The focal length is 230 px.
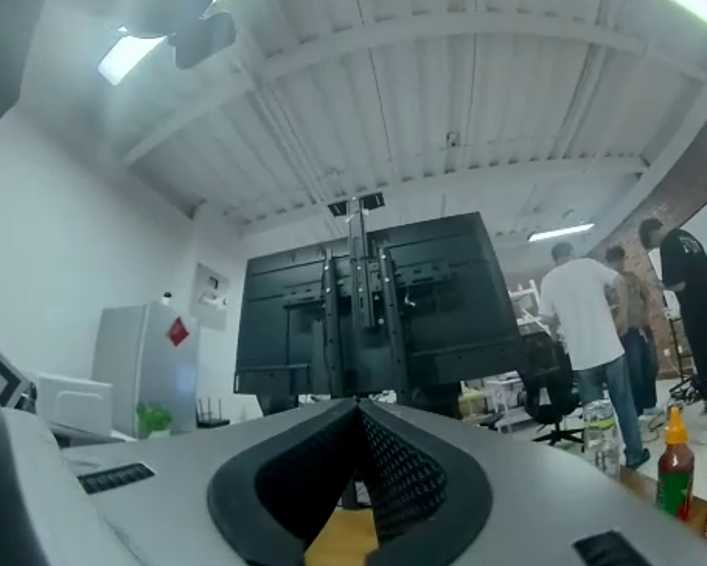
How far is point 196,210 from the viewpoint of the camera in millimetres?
2413

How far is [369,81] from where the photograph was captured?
1498 millimetres

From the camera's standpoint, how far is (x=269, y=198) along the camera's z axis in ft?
8.542

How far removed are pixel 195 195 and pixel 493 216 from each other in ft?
13.452

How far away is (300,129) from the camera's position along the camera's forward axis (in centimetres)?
186.2

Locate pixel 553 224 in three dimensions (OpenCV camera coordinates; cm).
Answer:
(364.4, -107.0, 342.1)

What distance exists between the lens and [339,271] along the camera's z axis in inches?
38.21

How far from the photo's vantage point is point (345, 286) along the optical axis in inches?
36.59

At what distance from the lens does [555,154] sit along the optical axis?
2.082 metres

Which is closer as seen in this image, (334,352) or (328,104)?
(334,352)

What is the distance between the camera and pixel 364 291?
0.892m

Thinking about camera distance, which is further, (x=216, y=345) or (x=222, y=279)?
(x=222, y=279)

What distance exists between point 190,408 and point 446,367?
5.651 feet

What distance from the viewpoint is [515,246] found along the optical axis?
12.629ft

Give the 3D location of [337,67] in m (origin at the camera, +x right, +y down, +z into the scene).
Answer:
(-0.127, -1.596, 1.382)

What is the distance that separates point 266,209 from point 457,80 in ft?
7.984

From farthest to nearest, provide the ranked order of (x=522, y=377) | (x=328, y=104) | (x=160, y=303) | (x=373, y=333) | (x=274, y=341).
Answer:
(x=522, y=377) > (x=328, y=104) > (x=160, y=303) > (x=274, y=341) > (x=373, y=333)

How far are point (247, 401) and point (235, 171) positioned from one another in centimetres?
248.9

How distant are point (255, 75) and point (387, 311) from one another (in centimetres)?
171.5

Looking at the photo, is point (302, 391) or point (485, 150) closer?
point (302, 391)

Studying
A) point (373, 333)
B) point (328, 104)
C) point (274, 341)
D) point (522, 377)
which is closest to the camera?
point (373, 333)

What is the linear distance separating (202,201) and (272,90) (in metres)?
1.611

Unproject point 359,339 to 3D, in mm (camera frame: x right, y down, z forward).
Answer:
(23, 219, 889)
